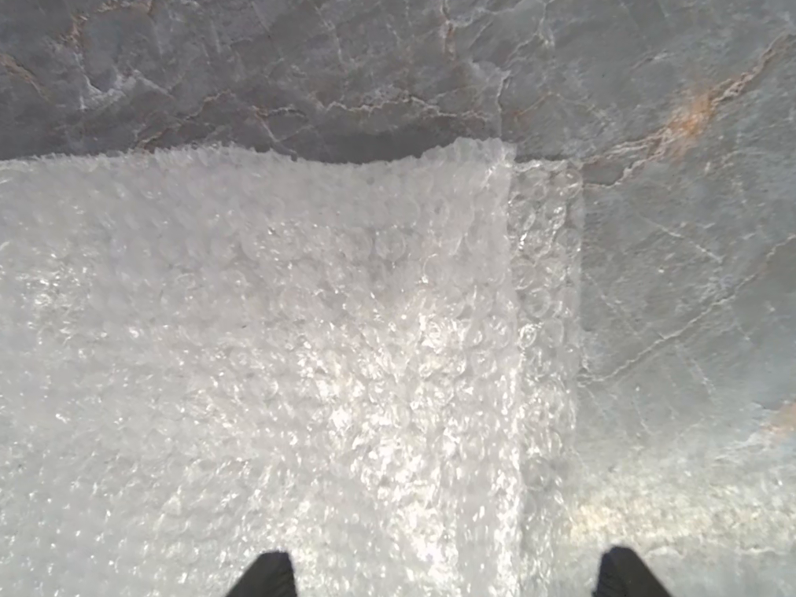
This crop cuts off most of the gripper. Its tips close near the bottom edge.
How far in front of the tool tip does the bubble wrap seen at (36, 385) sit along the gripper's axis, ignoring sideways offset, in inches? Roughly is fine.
4 in.
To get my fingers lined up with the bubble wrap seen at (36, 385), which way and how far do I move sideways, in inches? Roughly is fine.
Left: 6 in.
